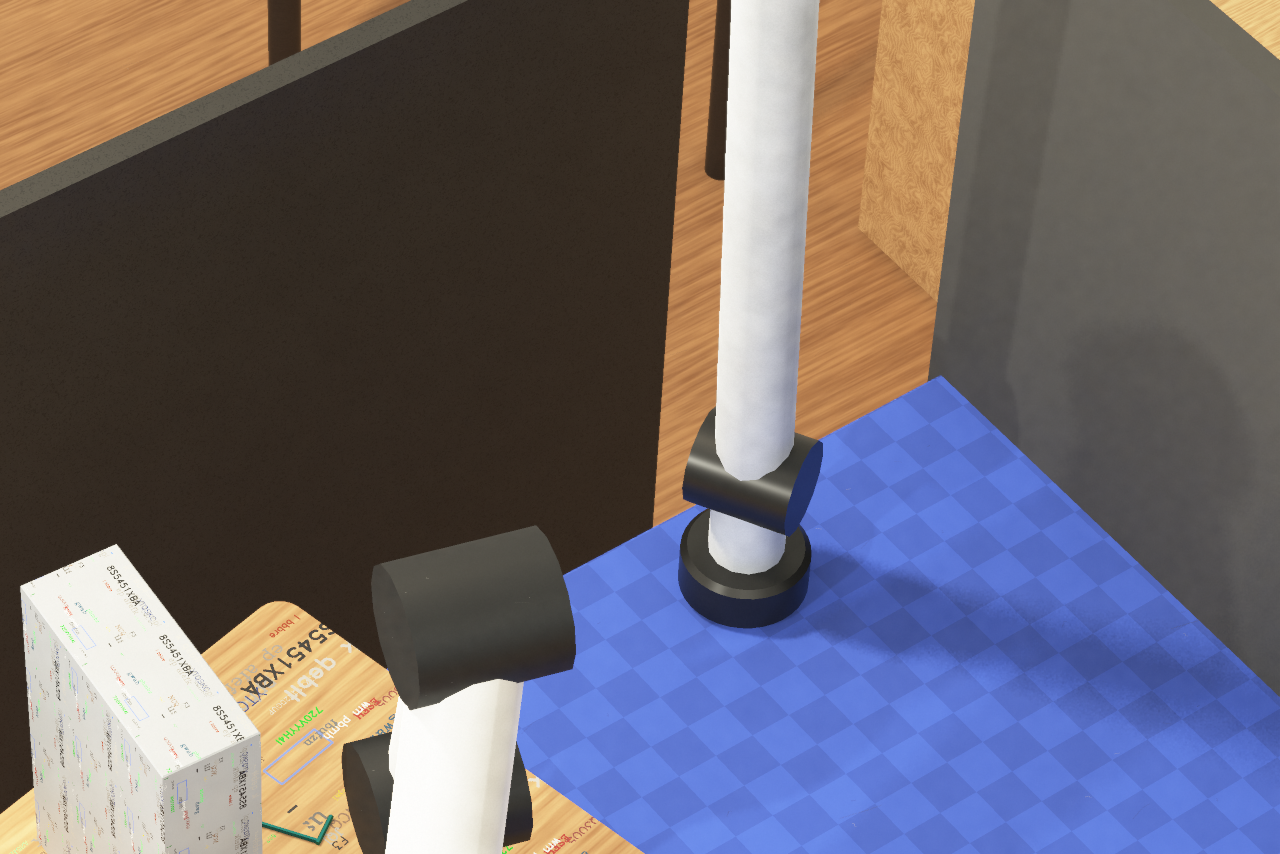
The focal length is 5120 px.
distance from camera to the hex key located at (300, 835):
299 cm
nearest to cam (the point at (631, 531)|the box located at (131, 723)):
the box located at (131, 723)
lens-to-point at (317, 749) distance:
304 cm
range the point at (119, 772) to the hex key located at (300, 835):
22 cm
measured depth of the point at (195, 115):
315 cm
true distance the point at (631, 531) to the box located at (131, 723):
103 cm
the point at (119, 772) camera distance:
280 cm
estimated depth of the point at (785, 390):
299 cm
